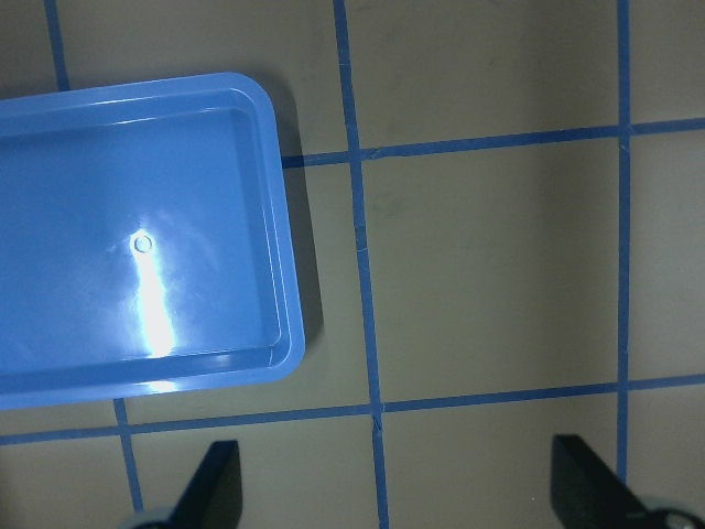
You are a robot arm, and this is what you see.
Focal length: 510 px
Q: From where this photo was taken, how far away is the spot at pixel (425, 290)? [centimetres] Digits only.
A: 47.4
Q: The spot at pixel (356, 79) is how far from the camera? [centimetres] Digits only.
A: 44.0
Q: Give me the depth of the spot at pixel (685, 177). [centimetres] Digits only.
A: 45.7
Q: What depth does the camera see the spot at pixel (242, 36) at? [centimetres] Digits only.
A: 43.2
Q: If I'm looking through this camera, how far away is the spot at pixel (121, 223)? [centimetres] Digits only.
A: 45.9
